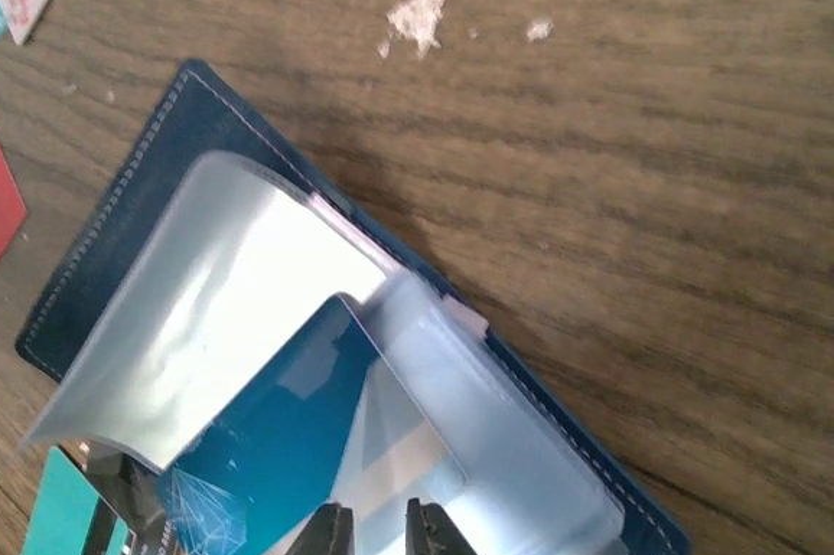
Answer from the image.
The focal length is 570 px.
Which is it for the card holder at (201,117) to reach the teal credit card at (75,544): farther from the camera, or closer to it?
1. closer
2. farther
2
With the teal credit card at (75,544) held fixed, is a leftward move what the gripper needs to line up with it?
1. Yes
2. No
1
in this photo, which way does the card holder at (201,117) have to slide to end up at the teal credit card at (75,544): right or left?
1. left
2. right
1
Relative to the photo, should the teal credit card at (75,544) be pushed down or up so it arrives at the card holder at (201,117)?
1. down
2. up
2
